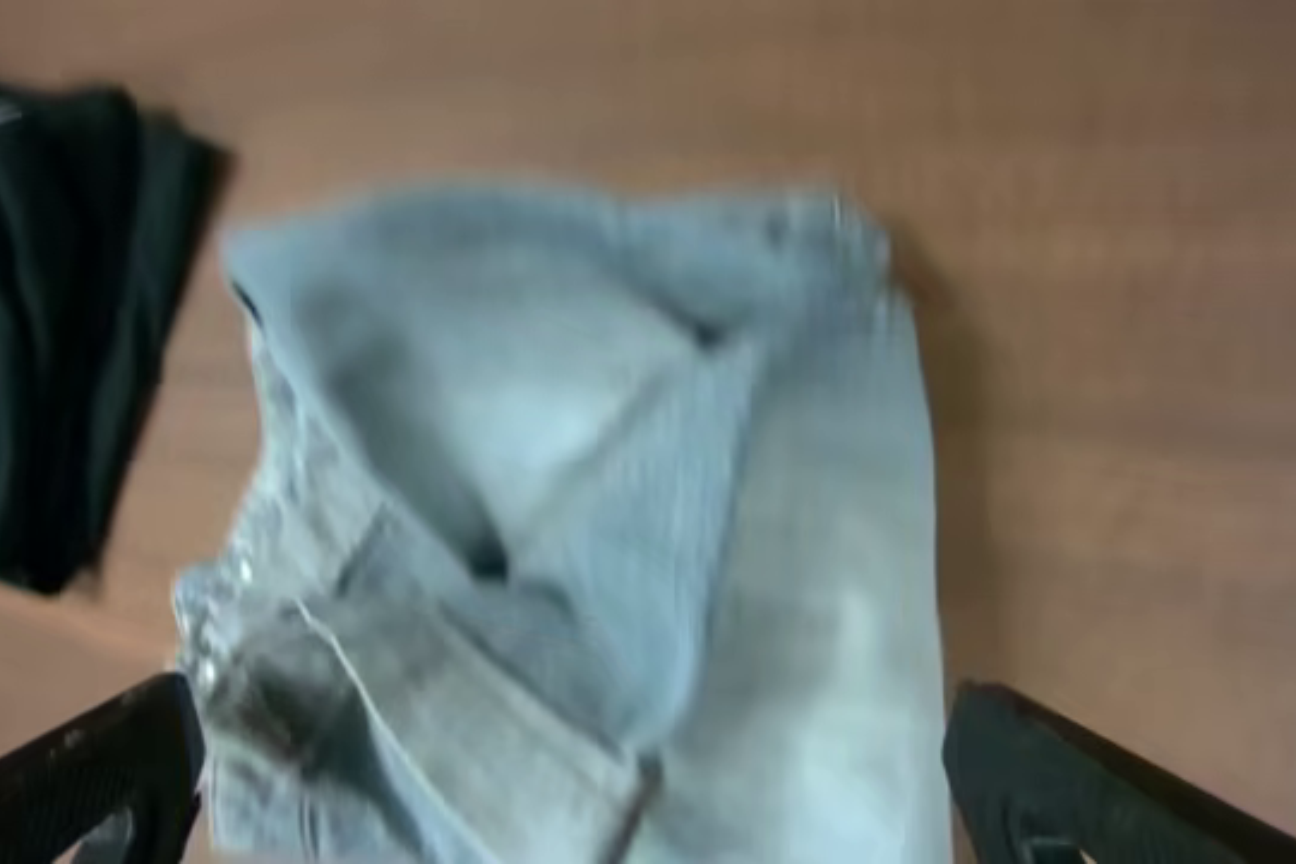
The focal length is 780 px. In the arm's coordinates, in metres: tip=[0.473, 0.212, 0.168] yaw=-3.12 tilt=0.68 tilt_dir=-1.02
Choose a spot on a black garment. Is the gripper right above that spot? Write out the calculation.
Black garment: at (13, 238)
Where the gripper would land: (780, 614)
Error right in the picture ~ -0.357 m
Error up in the picture ~ 0.163 m
Picture right, in the arm's axes = (cos(yaw), sin(yaw)) = (cos(-3.12), sin(-3.12)) = (-1.000, -0.022)
Picture up, in the arm's axes = (-sin(yaw), cos(yaw)) = (0.022, -1.000)
Move = error right * picture right + error up * picture up = -0.357 * (-1.000, -0.022) + 0.163 * (0.022, -1.000) = (0.361, -0.155) m
Goal = tip + move = (0.473, 0.212) + (0.361, -0.155) = (0.834, 0.057) m
Distance to move = sqrt(0.361**2 + (-0.155)**2) = 0.393 m
Lined up (within 0.02 m)? 0.393 >= 0.02, so no
